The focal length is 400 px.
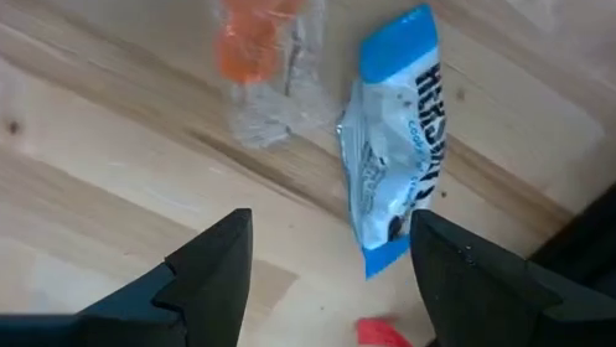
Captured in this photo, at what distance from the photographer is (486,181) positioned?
6.10 inches

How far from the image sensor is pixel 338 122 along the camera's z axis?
0.451 ft

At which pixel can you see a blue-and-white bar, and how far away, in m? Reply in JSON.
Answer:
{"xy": [397, 140], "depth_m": 0.129}

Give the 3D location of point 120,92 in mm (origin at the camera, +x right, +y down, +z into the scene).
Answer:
(-62, -27, 132)

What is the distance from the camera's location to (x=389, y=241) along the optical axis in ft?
0.485

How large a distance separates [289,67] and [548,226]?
0.414ft

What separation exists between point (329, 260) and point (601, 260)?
0.105 m

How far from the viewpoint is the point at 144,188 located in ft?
0.500

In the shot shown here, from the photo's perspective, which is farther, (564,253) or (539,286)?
(564,253)

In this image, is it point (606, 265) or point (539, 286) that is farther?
point (606, 265)

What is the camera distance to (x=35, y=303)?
0.183 m

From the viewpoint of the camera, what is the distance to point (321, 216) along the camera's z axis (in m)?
0.161

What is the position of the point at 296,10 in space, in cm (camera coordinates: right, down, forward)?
(-0.3, -4.8, 11.7)

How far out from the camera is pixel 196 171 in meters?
0.149

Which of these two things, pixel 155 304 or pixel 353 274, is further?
pixel 353 274

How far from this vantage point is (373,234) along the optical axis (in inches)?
5.68

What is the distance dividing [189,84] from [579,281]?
0.166 metres
